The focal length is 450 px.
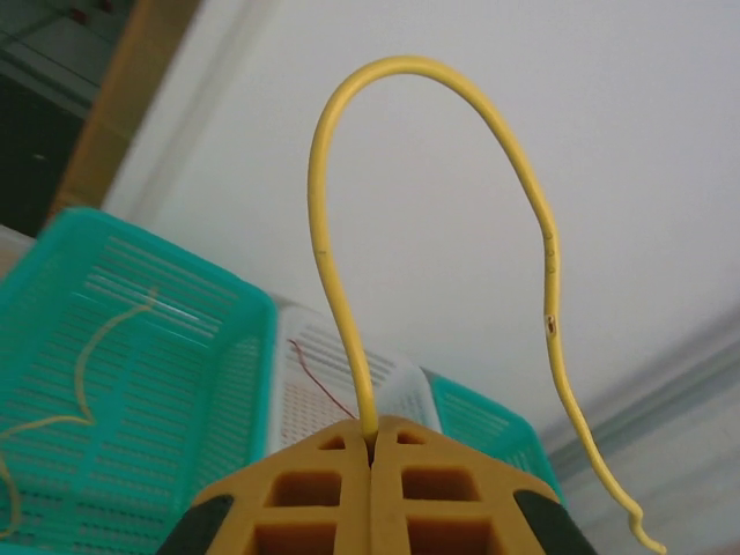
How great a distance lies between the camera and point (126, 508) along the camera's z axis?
41.6 cm

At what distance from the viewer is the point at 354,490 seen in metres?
0.065

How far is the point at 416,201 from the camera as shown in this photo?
2.078 feet

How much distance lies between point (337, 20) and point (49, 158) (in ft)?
5.636

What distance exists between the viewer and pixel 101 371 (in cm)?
48.7

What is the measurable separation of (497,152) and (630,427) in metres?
0.644

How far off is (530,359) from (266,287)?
1.658 ft

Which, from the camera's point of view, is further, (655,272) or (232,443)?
(655,272)

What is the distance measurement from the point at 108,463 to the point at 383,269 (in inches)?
16.93

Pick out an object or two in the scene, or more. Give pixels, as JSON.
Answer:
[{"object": "yellow cable", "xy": [405, 65]}]

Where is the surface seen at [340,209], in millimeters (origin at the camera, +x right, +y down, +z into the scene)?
(-35, -91, 633)

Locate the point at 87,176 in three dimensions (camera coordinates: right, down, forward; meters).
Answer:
(-0.359, -0.127, 0.576)

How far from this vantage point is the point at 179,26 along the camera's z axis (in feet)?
1.599

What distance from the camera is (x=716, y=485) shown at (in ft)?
2.427

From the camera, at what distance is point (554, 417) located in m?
0.972

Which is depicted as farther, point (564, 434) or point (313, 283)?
point (564, 434)

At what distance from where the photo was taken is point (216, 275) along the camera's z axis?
56.8cm

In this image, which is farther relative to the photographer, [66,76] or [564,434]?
[66,76]
